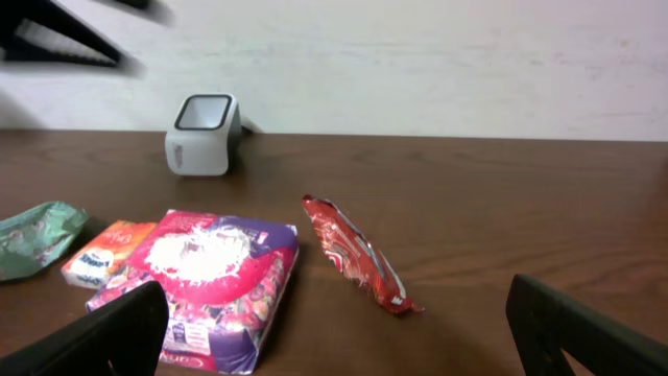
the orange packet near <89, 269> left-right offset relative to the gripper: 21.3 cm left
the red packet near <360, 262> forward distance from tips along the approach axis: 17.3 cm
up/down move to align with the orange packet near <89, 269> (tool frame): 11.8 cm down
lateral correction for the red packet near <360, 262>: Right
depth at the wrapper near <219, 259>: 25.5 cm
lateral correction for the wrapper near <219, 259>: Left
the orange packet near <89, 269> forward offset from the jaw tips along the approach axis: 16.4 cm
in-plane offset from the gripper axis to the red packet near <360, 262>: 2.5 cm right, 11.4 cm down
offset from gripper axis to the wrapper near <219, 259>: 8.5 cm left, 8.5 cm down
